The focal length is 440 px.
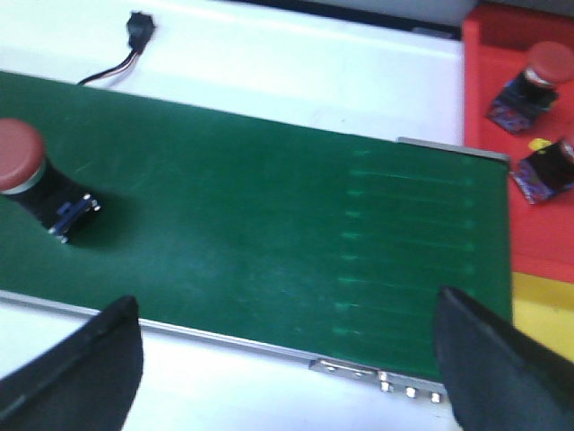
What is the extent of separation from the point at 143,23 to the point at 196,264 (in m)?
0.254

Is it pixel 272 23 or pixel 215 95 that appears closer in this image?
pixel 215 95

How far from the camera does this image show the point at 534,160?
0.342 m

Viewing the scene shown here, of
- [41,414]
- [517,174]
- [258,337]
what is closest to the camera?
[41,414]

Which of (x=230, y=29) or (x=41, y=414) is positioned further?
(x=230, y=29)

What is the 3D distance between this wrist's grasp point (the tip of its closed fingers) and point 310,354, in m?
0.139

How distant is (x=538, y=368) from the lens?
75mm

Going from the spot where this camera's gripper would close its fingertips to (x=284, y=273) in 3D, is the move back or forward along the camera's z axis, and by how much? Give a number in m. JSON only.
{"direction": "forward", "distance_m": 0.146}

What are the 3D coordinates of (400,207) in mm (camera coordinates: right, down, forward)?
(75, 2, 284)

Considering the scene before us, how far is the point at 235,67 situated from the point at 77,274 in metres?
0.235

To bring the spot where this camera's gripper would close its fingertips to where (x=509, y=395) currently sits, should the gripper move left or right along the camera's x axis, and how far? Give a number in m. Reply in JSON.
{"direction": "right", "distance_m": 0.038}

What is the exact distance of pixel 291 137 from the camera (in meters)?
0.299

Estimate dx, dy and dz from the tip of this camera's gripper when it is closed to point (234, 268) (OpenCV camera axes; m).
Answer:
(-0.033, 0.006, 0.146)

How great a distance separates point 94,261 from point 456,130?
1.014ft

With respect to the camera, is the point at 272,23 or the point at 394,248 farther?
the point at 272,23

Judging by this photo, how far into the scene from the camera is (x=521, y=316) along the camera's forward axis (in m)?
0.329

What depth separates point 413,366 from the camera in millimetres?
246

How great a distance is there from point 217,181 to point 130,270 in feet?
0.246

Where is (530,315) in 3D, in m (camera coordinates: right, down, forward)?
(0.182, 0.082, 0.330)

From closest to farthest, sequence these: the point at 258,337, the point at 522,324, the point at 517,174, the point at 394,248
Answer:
1. the point at 258,337
2. the point at 394,248
3. the point at 522,324
4. the point at 517,174

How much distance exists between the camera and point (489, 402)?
0.290 feet

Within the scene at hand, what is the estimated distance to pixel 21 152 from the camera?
0.208 metres

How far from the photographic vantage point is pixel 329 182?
288mm

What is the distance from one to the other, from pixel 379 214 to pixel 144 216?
147 millimetres

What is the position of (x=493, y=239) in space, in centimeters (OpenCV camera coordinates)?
(13.2, 2.1, 28.0)

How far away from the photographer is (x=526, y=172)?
1.161 feet

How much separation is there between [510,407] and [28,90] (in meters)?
0.328
